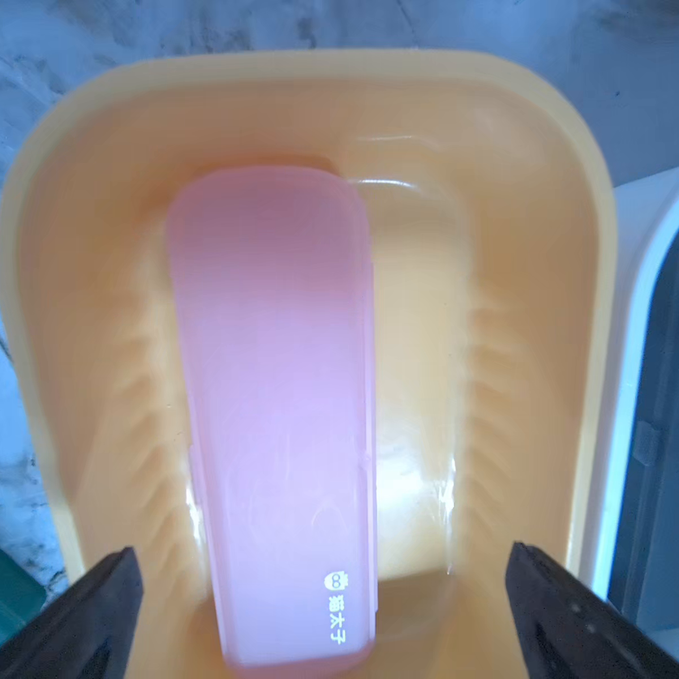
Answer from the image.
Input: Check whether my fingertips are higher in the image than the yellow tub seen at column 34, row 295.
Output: no
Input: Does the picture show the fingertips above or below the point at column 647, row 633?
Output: above
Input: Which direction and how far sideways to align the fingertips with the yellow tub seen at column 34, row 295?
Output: left 0.075 m
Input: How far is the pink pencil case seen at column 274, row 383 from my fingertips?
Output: about 0.069 m
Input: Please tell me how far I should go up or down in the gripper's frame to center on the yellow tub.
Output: up 0.056 m
